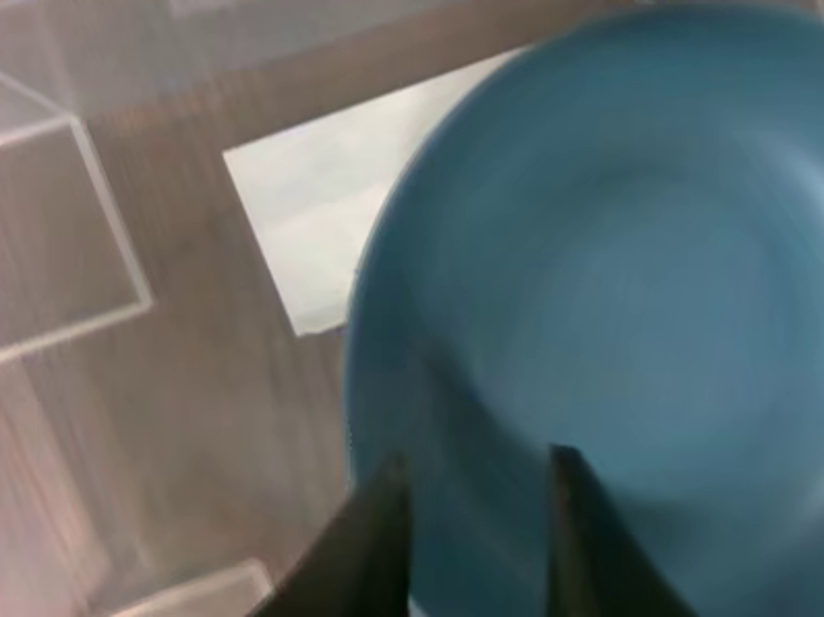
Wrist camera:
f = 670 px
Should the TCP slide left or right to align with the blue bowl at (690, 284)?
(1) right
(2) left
1
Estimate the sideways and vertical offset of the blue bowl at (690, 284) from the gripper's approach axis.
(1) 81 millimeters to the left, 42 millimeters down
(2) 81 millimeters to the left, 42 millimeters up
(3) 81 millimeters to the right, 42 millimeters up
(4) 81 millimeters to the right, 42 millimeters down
4
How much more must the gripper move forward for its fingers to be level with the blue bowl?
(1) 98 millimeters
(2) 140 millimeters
2
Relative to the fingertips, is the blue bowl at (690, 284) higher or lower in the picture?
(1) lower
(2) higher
2
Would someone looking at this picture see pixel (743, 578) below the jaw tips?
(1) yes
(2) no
1
